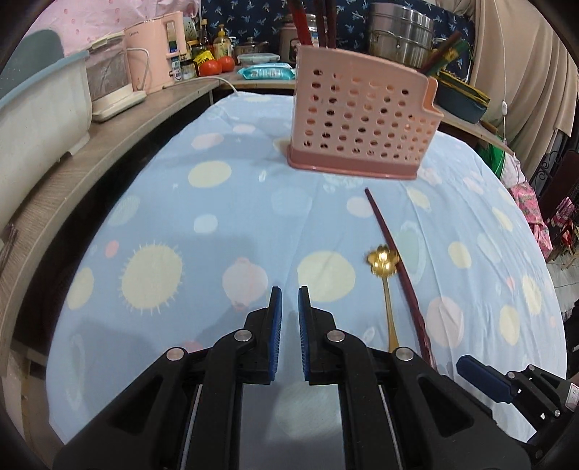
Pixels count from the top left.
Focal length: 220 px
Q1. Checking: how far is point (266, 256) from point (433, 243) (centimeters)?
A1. 17.1cm

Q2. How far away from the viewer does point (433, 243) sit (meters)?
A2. 0.199m

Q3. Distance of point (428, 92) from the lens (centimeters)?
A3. 21.4cm

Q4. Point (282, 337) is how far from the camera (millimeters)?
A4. 140mm

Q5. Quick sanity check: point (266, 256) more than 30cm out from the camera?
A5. No

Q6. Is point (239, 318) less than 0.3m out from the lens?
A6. Yes

